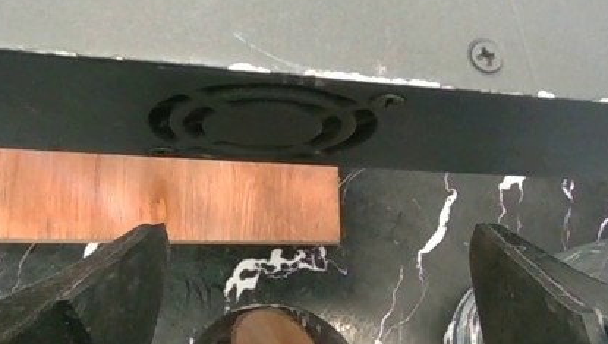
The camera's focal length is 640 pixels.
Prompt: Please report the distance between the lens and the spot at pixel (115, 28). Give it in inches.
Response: 3.2 inches

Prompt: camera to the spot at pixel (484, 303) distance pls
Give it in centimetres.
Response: 13.5 centimetres

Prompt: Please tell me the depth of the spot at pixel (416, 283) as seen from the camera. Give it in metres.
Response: 0.401 metres

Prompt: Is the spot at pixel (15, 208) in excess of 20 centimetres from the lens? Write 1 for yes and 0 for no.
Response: 1

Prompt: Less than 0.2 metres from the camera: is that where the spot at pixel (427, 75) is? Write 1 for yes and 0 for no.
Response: 1

